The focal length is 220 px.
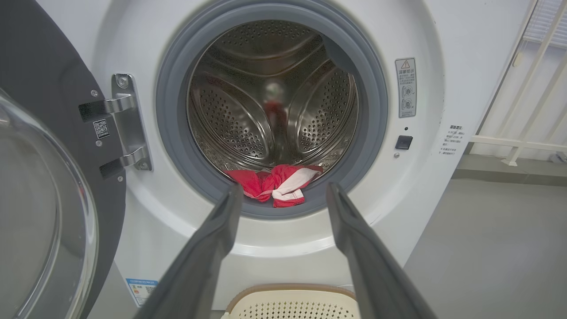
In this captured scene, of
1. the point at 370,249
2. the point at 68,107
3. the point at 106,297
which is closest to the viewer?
the point at 370,249

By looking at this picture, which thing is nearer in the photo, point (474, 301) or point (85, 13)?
point (85, 13)

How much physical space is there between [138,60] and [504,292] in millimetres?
1111

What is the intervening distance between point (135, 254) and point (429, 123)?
0.569m

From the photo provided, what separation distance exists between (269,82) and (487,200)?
4.365 ft

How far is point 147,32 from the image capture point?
0.847 feet

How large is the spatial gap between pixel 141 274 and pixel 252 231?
10.21 inches

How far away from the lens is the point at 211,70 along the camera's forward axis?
0.618 m

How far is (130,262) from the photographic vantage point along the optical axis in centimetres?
42.4

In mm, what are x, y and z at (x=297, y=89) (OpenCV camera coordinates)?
(40, -244, 639)

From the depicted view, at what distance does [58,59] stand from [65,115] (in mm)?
54

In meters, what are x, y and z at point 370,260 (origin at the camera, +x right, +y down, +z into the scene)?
(0.026, 0.026, 0.064)

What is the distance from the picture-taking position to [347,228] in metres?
0.078

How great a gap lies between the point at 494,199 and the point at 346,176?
4.375 ft

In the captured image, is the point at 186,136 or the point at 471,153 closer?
the point at 186,136

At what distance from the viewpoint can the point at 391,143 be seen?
1.130 feet

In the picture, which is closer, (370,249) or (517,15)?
(370,249)

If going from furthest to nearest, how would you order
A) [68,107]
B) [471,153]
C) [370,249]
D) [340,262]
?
[471,153]
[340,262]
[68,107]
[370,249]

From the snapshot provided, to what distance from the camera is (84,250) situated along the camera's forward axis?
18.3 centimetres

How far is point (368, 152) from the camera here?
1.142 feet

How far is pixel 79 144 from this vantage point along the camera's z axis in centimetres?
22.8

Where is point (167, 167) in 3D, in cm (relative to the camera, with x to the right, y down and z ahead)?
(-19.0, -0.7, 34.8)

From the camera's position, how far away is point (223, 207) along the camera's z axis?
0.093m
